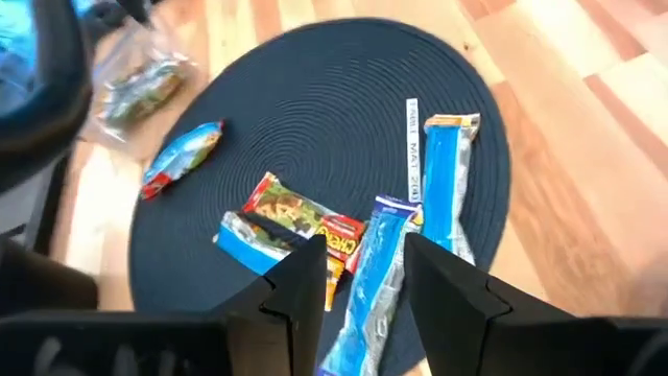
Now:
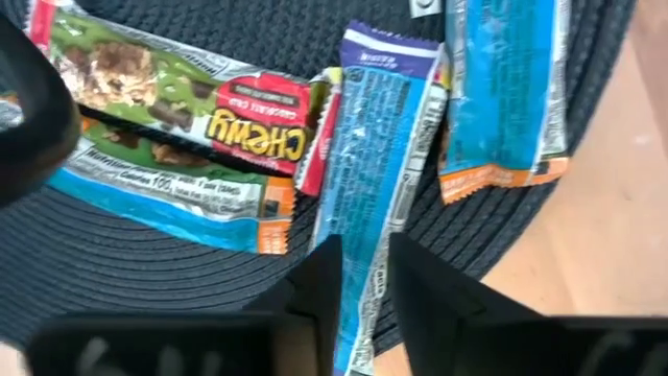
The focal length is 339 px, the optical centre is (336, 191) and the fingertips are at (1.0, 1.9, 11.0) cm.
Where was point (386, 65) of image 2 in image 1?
[392, 212]
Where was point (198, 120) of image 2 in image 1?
[312, 229]
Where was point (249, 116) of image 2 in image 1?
[333, 231]
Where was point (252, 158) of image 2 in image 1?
[330, 250]
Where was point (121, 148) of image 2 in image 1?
[267, 240]
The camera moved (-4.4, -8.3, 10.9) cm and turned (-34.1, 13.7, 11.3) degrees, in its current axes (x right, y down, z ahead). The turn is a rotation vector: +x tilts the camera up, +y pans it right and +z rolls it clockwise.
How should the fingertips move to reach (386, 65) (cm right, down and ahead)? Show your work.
Same point in image 1: (392, 212)
Lens distortion: small
With the camera's turn undone = (392, 212) rotated by (34.1, -13.7, -11.3) degrees = (292, -13)
Shift in x = 292 − 386 = -94 px
Pixels from centre = 292 − 336 = -44 px
Depth = (focal length × move right − pixels from centre × move ahead) ÷ shift = (339 × (-4.4) − (-44) × 10.9) ÷ (-94) = (-1491.6 − (-479.6)) ÷ (-94) = -1012 ÷ (-94) = 10.8 cm
Right of the camera = (x − centre x) × depth ÷ focal length = (386 − 336) × 10.8 ÷ 339 = 1.6 cm
Down from the camera = (y − centre y) × depth ÷ focal length = (65 − 191) × 10.8 ÷ 339 = -4.0 cm
Offset = (right, down, depth) − fingertips = (1.6, -4.0, 10.8) − (1.0, 1.9, 11.0) = (0.6, -5.9, -0.2) cm
If I closed now, would that point be between the fingertips? no
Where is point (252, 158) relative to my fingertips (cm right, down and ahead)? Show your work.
Same point in image 1: (330, 250)
Lens distortion: small
With the camera's turn undone = (330, 250) rotated by (34.1, -13.7, -11.3) degrees = (232, 46)
Shift in y = 46 − 158 = -112 px
Pixels from centre = 46 − 191 = -145 px
Depth = (focal length × move down − pixels from centre × move ahead) ÷ shift = (339 × (-8.3) − (-145) × 10.9) ÷ (-112) = (-2813.7 − (-1580.5)) ÷ (-112) = -1233.2 ÷ (-112) = 11.0 cm
Right of the camera = (x − centre x) × depth ÷ focal length = (252 − 336) × 11.0 ÷ 339 = -2.7 cm
Down from the camera = (y − centre y) × depth ÷ focal length = (158 − 191) × 11.0 ÷ 339 = -1.1 cm
Offset = (right, down, depth) − fingertips = (-2.7, -1.1, 11.0) − (1.0, 1.9, 11.0) = (-3.7, -3.0, 0.0) cm
If I closed now, would that point be between the fingertips? no
